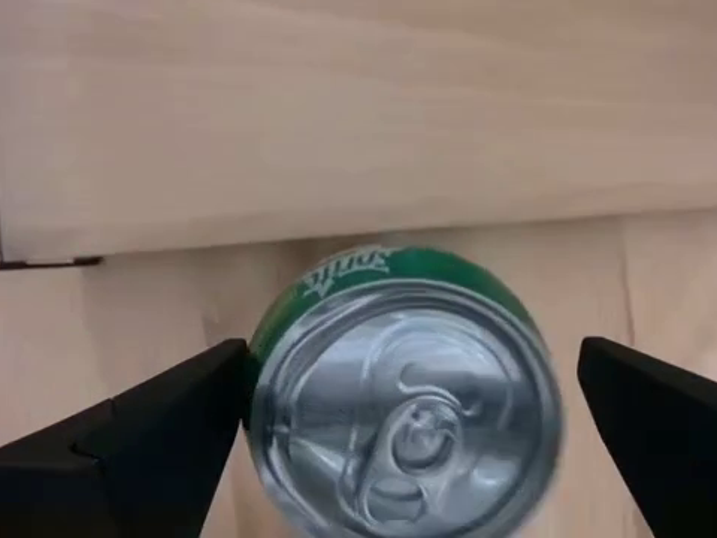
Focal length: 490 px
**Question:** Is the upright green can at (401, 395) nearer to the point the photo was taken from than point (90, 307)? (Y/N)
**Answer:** Y.

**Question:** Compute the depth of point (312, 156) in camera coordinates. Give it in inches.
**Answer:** 6.7 inches.

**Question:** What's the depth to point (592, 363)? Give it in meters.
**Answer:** 0.099 meters.

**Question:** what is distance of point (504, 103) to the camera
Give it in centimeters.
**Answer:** 17.0 centimeters.

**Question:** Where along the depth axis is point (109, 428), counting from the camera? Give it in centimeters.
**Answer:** 6.6 centimeters.

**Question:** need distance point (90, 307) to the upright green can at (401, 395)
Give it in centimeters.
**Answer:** 16.3 centimeters.

